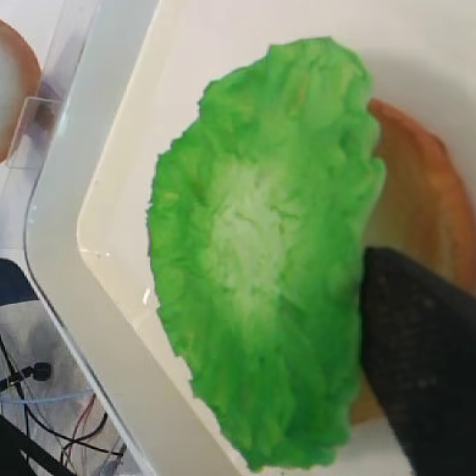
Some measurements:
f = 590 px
(1) Locate the lettuce and estimate the distance from the camera (centimetres).
Solution: (264, 244), 12.9 centimetres
